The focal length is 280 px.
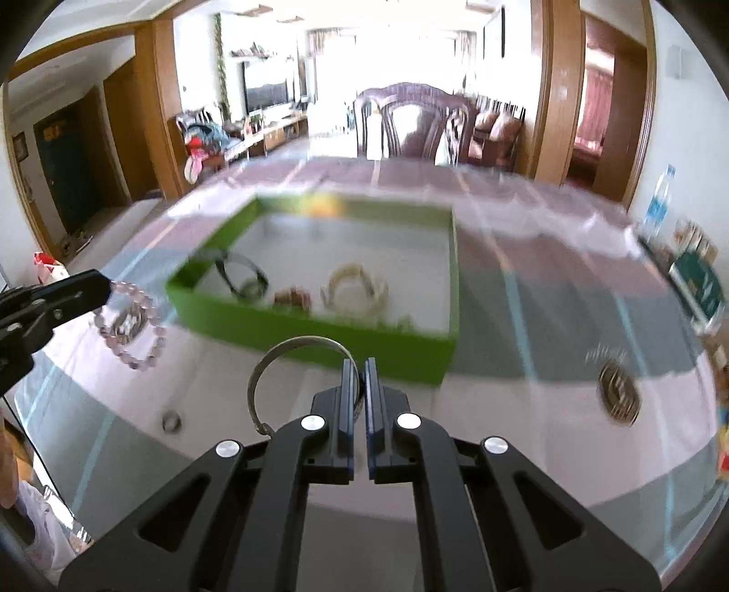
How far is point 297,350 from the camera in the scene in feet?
0.816

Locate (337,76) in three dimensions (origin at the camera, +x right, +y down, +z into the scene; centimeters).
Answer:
(-44.6, -435.7, 431.5)

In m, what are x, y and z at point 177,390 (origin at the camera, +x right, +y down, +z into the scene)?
(-0.185, 0.096, 0.228)

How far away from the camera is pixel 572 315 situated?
11.11 inches

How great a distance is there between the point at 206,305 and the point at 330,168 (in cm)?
54.1

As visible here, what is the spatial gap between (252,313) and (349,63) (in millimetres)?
6001

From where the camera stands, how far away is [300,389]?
0.237m

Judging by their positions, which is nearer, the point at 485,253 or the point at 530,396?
the point at 530,396

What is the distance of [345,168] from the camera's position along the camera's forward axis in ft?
2.135

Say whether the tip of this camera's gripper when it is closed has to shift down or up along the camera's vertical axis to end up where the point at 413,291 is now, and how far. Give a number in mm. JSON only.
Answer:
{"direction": "up", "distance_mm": 42}

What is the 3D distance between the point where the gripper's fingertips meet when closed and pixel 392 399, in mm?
36

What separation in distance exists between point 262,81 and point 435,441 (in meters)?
5.045

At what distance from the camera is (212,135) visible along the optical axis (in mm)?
2354

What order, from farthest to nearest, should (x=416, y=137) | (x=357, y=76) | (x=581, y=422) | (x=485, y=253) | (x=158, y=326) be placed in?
(x=357, y=76) → (x=416, y=137) → (x=485, y=253) → (x=158, y=326) → (x=581, y=422)

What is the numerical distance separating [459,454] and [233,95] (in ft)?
14.674

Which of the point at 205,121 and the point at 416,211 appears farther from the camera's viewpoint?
the point at 205,121

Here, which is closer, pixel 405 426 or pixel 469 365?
pixel 405 426

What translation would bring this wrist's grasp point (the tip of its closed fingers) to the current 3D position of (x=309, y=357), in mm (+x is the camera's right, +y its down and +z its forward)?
(-47, 19, 121)

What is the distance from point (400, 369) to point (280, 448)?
0.166 m

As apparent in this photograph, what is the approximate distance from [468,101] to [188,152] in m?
2.990

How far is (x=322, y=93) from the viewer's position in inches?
179.96

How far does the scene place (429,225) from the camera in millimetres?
344

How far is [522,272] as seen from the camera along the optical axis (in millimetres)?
343

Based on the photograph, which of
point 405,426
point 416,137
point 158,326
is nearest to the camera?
point 405,426

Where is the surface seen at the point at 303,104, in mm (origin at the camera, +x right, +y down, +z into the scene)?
(-1114, -3730, 4481)

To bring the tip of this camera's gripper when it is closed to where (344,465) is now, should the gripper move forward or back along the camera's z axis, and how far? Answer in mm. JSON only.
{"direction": "back", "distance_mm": 64}

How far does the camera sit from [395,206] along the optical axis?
34.0cm
